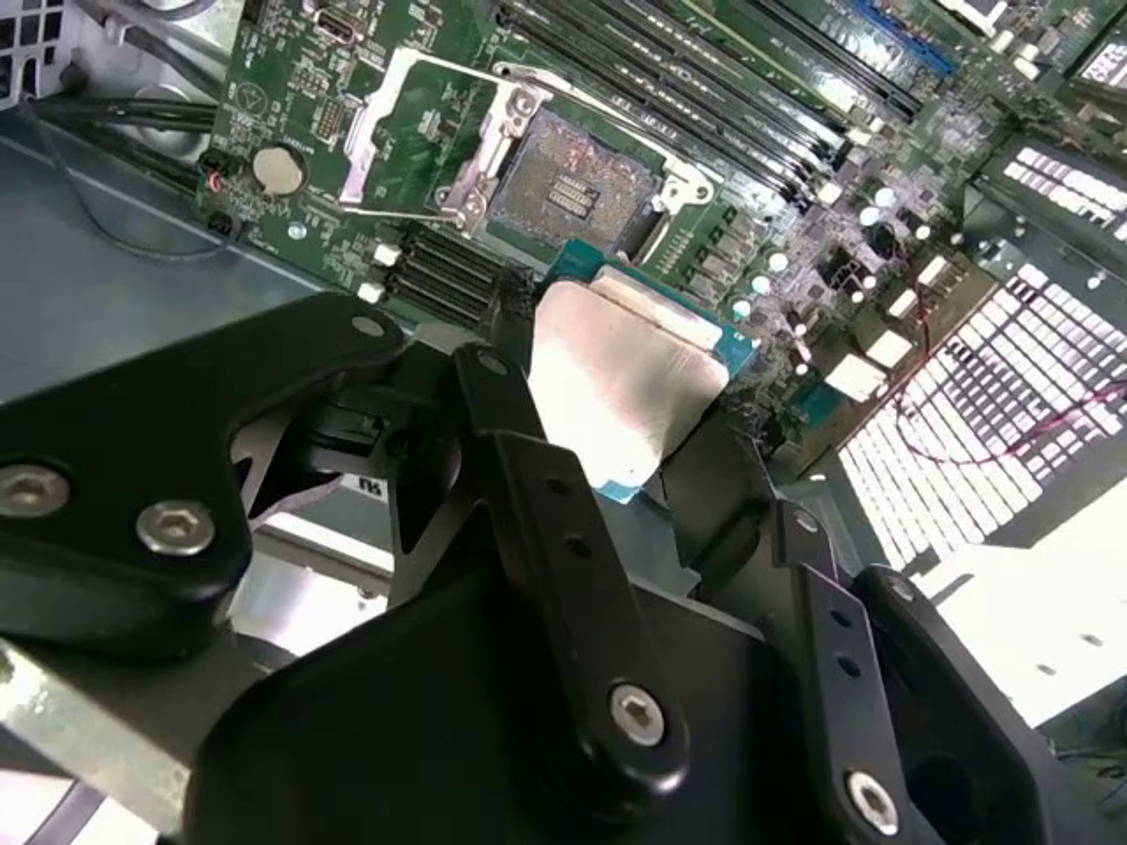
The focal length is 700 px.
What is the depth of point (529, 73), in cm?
26.9
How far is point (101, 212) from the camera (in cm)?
28.1
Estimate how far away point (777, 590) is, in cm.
9.9
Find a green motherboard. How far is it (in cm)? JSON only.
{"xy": [772, 157], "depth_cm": 28.4}
